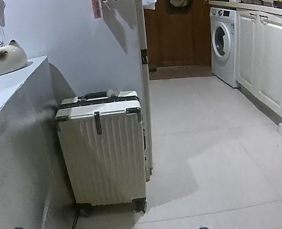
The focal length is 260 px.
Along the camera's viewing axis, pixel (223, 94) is two hundred fifty-four centimetres out.
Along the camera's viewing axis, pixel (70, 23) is one hundred four centimetres out.
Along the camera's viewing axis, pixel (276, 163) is one hundred forty-nine centimetres out.
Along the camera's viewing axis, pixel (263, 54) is one hundred ninety-five centimetres out.
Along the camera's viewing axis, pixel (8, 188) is fifty-two centimetres out.
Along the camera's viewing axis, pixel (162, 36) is three hundred fifteen centimetres out.
